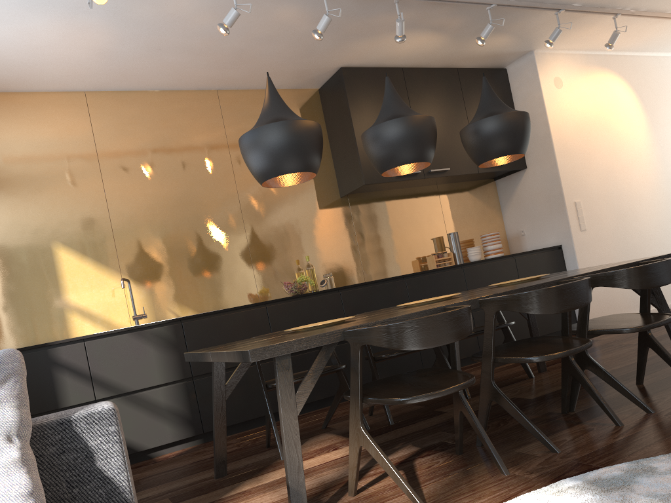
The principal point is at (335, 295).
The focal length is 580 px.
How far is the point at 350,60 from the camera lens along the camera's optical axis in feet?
16.4

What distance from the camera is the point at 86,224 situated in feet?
14.6

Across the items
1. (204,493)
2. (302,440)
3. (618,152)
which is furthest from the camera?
(618,152)

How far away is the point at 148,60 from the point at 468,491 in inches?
147

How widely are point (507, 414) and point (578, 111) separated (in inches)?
156

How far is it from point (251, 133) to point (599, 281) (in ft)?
5.80

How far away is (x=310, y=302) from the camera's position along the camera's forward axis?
445 cm

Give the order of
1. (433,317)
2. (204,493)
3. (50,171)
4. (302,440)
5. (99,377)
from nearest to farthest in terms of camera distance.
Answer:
(433,317)
(204,493)
(302,440)
(99,377)
(50,171)

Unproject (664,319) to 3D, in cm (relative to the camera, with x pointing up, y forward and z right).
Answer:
(-12, 277, 157)

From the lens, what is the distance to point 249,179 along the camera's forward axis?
5083 millimetres

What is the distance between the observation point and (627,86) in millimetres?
6205

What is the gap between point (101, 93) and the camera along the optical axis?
15.1 ft

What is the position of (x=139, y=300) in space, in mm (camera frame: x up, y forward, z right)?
(-46, 4570, -1543)

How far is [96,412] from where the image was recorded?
1396 mm

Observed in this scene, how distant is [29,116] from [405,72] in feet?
10.5

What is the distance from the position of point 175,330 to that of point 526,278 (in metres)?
2.33

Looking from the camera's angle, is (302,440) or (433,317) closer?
(433,317)

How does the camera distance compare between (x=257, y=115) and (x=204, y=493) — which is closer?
(x=204, y=493)

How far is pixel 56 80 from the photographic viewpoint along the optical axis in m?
4.26

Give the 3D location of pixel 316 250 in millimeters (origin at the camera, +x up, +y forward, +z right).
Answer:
(408, 5306, -171)

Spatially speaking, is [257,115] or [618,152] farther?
[618,152]

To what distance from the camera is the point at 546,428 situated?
2.74 m

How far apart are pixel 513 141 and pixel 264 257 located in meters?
2.47
